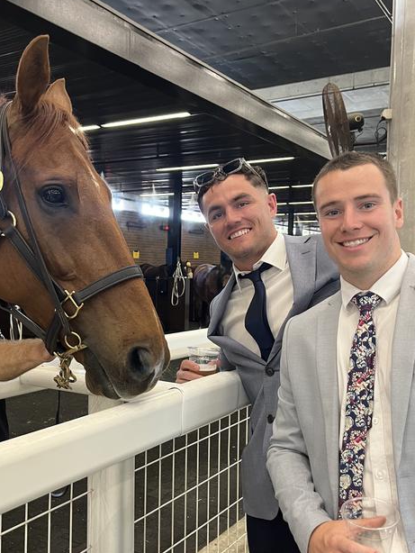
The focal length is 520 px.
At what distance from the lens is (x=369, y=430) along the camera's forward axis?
105cm

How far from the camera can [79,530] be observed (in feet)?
10.0

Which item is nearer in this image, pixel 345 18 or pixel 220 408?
pixel 220 408

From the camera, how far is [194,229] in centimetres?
2044

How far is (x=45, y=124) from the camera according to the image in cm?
140

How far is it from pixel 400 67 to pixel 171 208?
458 inches

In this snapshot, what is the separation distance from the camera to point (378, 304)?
1135 millimetres

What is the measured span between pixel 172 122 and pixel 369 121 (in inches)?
269

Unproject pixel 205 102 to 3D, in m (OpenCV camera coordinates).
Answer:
(-0.03, -2.03, 6.16)

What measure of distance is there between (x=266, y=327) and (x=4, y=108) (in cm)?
95

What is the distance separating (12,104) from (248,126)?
6.19 metres

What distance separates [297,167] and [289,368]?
1065cm

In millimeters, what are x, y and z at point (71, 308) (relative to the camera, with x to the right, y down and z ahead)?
(-344, 81, 1292)

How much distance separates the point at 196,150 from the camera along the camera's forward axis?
9509 mm

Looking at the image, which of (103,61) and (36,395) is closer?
(103,61)

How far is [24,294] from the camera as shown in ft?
4.46

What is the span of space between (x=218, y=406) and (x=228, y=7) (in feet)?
23.1

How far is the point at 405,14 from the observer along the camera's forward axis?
81.7 inches

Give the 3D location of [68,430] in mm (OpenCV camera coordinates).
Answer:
(-229, 255, 838)

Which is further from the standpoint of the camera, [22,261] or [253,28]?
[253,28]

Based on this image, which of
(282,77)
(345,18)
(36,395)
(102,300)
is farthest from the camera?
(282,77)

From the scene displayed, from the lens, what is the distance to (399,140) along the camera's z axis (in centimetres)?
212

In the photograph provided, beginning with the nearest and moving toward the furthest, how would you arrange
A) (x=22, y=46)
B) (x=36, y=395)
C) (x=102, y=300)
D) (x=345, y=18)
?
(x=102, y=300), (x=22, y=46), (x=36, y=395), (x=345, y=18)
